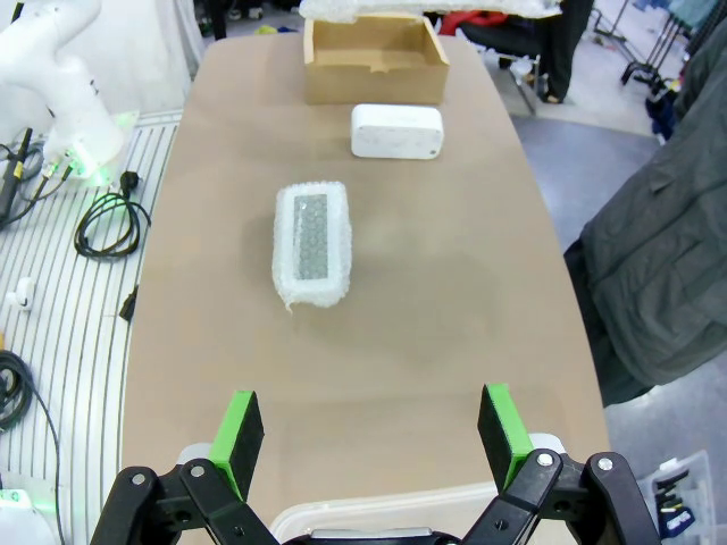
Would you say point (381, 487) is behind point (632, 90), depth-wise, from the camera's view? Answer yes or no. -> no
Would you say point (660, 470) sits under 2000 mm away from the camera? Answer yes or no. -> yes
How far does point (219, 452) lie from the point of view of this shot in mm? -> 103 mm
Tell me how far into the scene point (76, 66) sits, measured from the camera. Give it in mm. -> 574 mm
